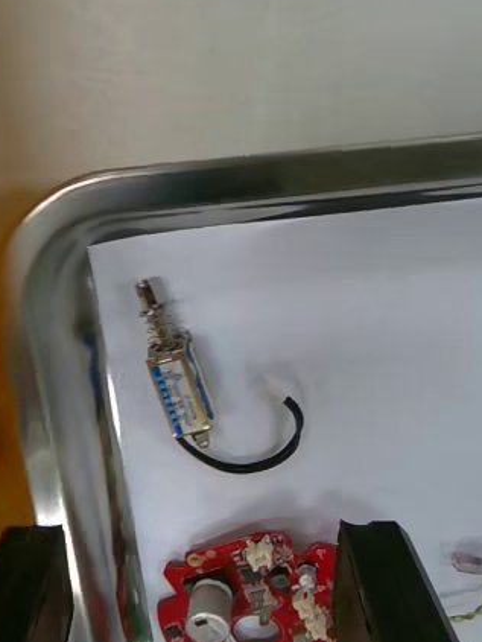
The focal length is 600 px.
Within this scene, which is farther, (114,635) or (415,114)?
(114,635)

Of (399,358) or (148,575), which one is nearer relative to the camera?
(399,358)

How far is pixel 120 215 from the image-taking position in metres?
0.16

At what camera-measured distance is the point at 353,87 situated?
0.596ft

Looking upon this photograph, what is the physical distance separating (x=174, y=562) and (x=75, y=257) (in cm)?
12.5

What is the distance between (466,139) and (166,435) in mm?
137

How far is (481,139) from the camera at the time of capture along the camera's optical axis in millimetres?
168

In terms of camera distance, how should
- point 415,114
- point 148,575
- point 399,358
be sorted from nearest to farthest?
point 415,114, point 399,358, point 148,575

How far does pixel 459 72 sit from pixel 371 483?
0.486 ft

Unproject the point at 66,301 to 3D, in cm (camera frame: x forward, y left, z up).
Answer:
(18.3, 5.4, 0.6)

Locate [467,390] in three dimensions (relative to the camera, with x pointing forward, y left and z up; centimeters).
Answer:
(22.4, -8.2, -2.4)

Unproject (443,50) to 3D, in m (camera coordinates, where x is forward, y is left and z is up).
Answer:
(0.181, -0.063, 0.084)

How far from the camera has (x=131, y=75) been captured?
0.17 m

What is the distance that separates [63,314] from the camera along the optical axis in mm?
183

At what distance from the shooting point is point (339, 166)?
162 mm

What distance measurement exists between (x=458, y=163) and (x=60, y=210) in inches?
4.41

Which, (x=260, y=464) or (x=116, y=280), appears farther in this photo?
(x=260, y=464)

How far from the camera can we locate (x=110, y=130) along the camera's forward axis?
0.579ft

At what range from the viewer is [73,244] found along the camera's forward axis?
173 millimetres

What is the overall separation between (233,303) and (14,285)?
2.82 inches

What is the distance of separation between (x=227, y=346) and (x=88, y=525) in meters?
0.08

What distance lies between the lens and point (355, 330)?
210 mm

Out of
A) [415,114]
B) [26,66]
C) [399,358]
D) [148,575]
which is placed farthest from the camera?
[148,575]
